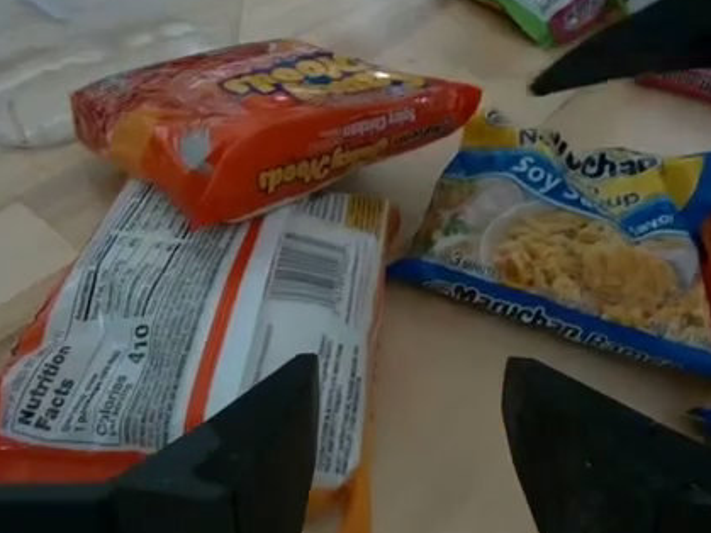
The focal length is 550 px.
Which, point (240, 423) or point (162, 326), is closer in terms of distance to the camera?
point (240, 423)

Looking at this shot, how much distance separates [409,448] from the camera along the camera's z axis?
197 millimetres

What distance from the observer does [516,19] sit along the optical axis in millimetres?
426

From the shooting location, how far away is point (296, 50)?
0.265 metres

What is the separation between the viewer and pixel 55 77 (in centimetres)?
28.8

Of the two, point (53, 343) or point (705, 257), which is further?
point (705, 257)

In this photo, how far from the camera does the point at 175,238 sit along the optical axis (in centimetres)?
19.5

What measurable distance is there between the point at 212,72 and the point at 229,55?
27mm

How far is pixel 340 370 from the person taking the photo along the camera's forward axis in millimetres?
171

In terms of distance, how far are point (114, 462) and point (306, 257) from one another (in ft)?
0.292

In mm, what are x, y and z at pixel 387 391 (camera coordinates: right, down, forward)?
(12, 48, 210)

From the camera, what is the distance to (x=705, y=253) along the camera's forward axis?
25.1 centimetres

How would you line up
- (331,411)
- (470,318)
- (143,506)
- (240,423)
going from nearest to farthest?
(143,506)
(240,423)
(331,411)
(470,318)

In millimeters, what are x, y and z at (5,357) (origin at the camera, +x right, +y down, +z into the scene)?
(-121, 31, 190)

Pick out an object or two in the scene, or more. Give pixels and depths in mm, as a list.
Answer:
- yellow-and-blue packet [586, 253]: 230 mm
- orange-red packet [272, 119]: 198 mm
- white-backed packet [195, 342]: 167 mm

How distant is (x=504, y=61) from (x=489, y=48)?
0.018 m

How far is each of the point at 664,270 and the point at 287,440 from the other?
8.08 inches

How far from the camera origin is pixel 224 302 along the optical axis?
17.7cm
